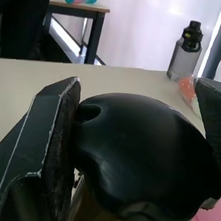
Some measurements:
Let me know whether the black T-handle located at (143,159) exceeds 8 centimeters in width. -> Nope
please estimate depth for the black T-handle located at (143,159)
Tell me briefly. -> The depth of the black T-handle located at (143,159) is 70 millimeters.
